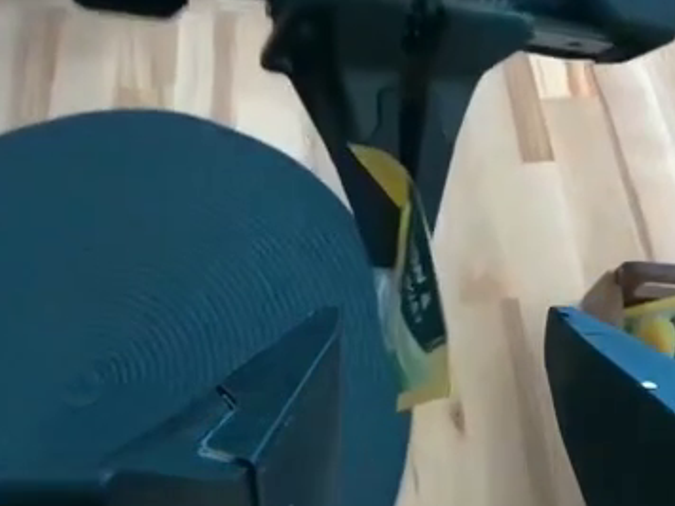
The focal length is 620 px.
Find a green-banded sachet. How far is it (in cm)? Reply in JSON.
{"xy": [408, 287], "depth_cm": 16.5}
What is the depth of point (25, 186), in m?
0.404
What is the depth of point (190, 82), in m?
0.446
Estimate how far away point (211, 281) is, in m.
0.380
